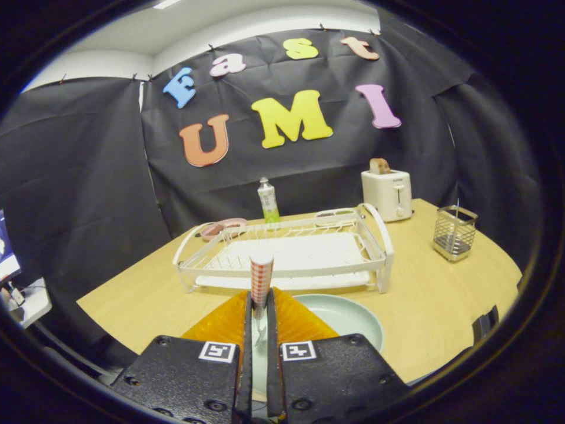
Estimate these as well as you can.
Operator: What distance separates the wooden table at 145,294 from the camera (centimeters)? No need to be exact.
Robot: 34
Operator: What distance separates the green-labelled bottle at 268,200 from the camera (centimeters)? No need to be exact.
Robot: 68
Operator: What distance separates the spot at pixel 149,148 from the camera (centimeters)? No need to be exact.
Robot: 89
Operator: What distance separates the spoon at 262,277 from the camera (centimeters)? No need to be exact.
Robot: 11
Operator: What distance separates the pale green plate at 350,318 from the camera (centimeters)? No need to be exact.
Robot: 24
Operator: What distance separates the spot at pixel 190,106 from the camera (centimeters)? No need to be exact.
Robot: 85
